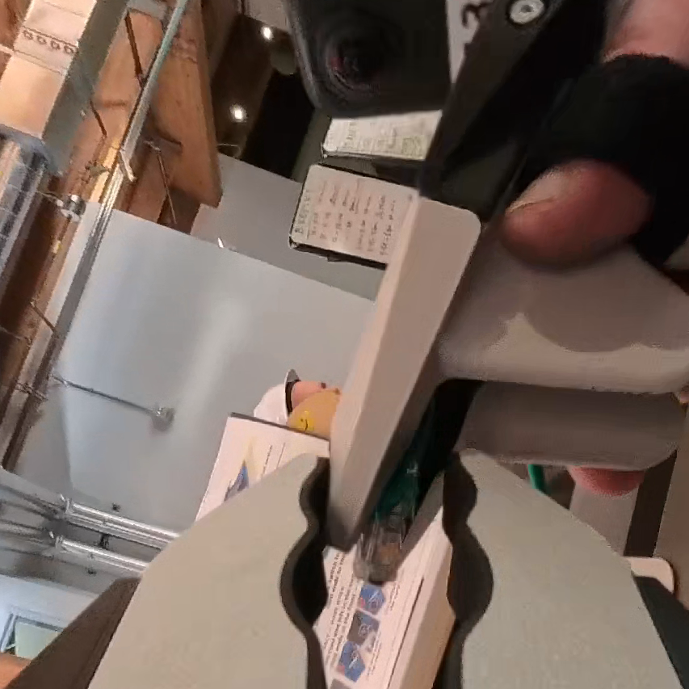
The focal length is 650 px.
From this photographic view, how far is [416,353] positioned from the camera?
0.118 m

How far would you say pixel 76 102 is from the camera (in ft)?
12.436

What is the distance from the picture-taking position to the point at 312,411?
2.026 ft

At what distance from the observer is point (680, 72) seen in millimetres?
120

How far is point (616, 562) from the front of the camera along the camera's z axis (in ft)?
0.286

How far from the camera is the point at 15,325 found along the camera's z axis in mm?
4350

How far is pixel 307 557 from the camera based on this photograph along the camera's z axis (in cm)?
9.5
